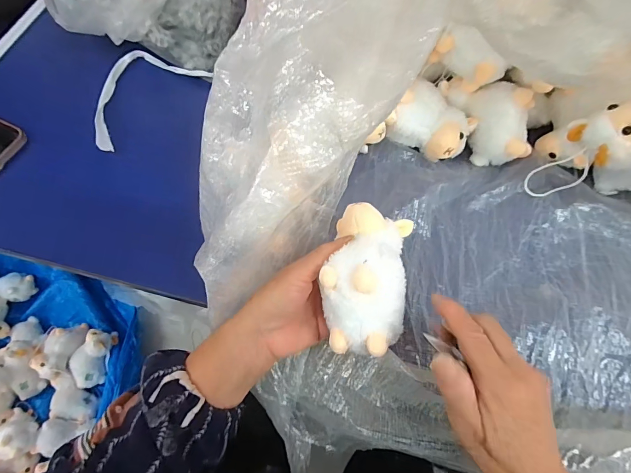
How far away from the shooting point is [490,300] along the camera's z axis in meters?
0.354

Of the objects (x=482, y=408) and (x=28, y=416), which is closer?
(x=482, y=408)

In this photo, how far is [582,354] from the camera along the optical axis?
1.088 ft

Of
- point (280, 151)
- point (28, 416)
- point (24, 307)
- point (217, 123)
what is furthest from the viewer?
point (24, 307)

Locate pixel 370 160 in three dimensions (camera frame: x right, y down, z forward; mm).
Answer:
(62, -87, 410)

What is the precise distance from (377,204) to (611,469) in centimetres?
28.2

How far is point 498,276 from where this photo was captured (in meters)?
0.370

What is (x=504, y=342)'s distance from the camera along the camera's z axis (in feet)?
0.832

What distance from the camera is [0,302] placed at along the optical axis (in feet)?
2.538

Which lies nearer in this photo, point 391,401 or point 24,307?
point 391,401

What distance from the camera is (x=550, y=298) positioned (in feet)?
1.148

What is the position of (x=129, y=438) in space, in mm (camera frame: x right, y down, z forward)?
(-139, 150, 255)

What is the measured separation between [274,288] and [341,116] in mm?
139

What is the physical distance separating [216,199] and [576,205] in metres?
0.374

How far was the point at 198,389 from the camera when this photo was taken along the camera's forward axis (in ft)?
0.881

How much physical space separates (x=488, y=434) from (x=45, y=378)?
84.1 centimetres

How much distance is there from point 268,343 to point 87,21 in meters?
0.410

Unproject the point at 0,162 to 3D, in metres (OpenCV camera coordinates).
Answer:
(-0.353, -0.083, 0.376)

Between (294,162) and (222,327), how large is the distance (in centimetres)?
15.2

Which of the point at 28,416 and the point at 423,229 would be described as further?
the point at 28,416

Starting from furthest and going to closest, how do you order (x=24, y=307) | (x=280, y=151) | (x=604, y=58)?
(x=24, y=307) > (x=604, y=58) > (x=280, y=151)

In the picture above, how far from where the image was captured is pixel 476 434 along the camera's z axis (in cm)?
23.5

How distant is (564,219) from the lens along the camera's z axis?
0.390 metres
